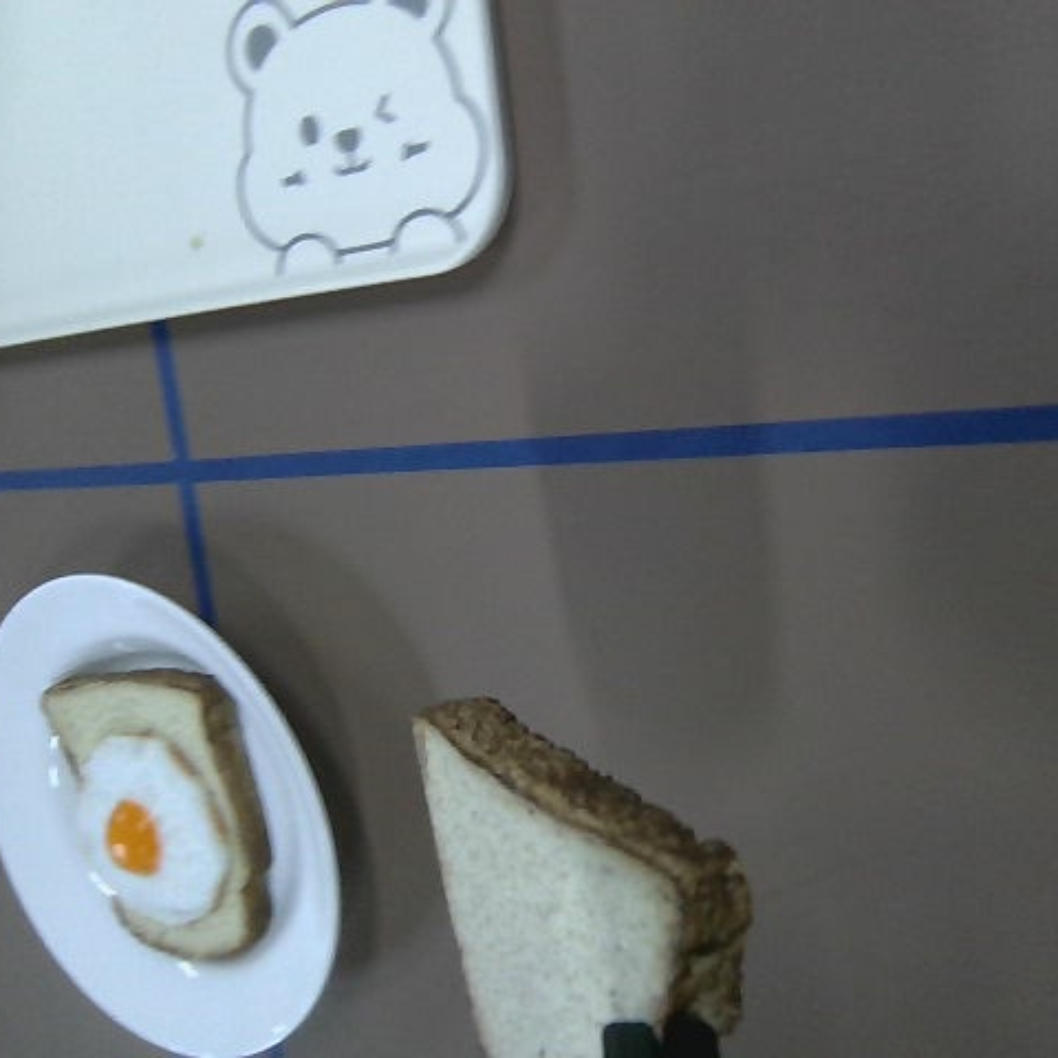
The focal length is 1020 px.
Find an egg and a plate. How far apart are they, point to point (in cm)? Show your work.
Egg: at (153, 825), depth ~ 45.3 cm
Plate: at (82, 622), depth ~ 45.4 cm
Difference in the image plane ~ 9.6 cm
Depth difference = 45.4 - 45.3 = 0.1 cm
Straight-line distance = sqrt(difference in the image plane**2 + depth difference**2) = sqrt(9.6**2 + 0.1**2) = 9.6 cm
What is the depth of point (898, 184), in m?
0.290
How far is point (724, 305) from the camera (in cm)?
32.0
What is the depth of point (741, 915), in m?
0.152
